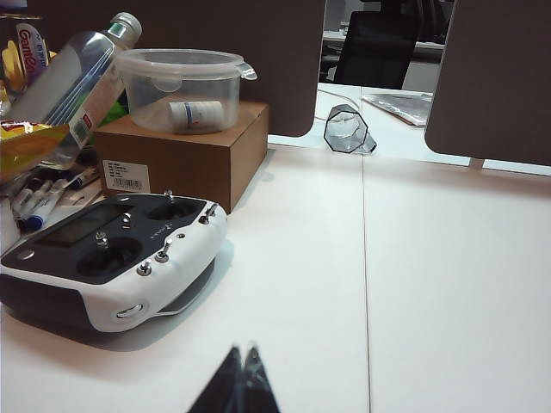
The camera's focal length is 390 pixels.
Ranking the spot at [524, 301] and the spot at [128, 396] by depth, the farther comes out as the spot at [524, 301].
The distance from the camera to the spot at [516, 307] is 37.4 centimeters.
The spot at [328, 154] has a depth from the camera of 71.2 centimeters.
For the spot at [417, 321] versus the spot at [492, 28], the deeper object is the spot at [492, 28].
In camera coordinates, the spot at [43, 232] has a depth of 32.4 centimeters.
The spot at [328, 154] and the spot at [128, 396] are 53.6 centimeters apart.
